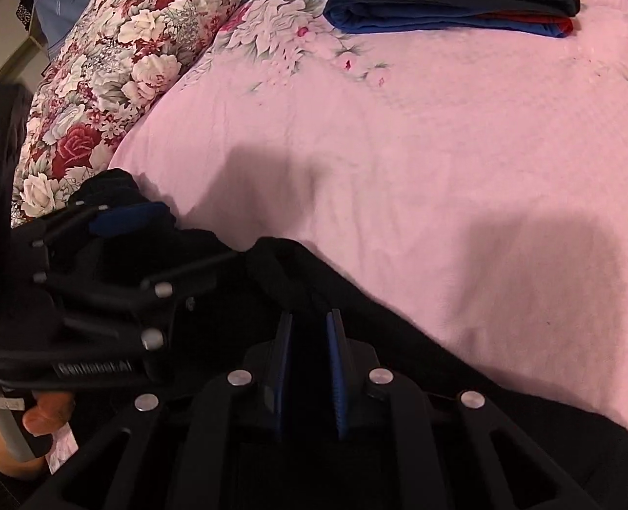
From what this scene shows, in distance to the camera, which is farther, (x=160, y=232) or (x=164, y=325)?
(x=160, y=232)

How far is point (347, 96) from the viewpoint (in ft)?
0.63

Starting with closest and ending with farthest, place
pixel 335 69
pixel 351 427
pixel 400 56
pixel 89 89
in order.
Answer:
pixel 351 427 < pixel 400 56 < pixel 335 69 < pixel 89 89

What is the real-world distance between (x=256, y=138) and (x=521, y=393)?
0.760 feet

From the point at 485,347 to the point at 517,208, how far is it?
0.07m

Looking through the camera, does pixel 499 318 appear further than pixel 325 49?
No

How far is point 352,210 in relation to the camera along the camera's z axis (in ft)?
0.52

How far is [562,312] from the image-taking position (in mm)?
95

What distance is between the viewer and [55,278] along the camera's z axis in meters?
0.09

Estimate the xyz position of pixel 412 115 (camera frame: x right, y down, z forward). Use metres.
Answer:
(0.061, -0.086, 0.165)

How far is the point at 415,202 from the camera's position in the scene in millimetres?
145

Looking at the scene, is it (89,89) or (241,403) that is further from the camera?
(89,89)

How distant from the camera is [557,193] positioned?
11.2 cm

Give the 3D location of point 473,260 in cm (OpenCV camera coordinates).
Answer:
(7.2, 0.3, 12.2)

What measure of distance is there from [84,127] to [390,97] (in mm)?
402

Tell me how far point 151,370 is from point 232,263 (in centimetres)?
6.8

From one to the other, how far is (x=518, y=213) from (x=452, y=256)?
41 mm

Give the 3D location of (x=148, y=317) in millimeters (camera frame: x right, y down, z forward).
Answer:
(-63, 25, 101)

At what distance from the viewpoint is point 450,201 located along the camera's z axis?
0.14 m

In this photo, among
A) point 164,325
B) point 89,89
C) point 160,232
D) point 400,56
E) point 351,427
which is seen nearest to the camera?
point 351,427

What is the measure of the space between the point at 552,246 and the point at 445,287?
0.188ft

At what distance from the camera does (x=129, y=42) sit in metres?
0.30

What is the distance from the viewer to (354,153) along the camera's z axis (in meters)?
0.17
